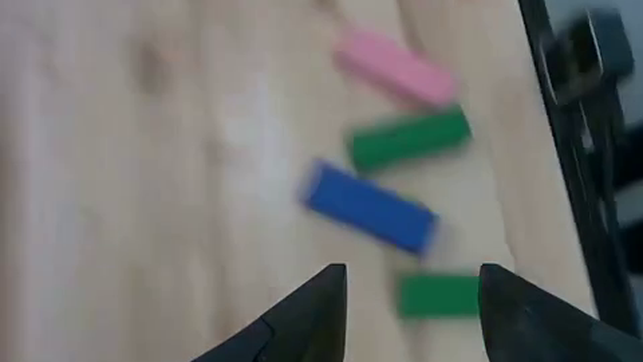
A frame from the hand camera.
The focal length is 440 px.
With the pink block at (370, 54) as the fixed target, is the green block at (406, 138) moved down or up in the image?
up
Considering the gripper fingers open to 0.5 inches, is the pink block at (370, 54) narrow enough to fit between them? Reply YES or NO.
NO
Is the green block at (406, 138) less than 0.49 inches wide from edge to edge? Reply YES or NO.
NO
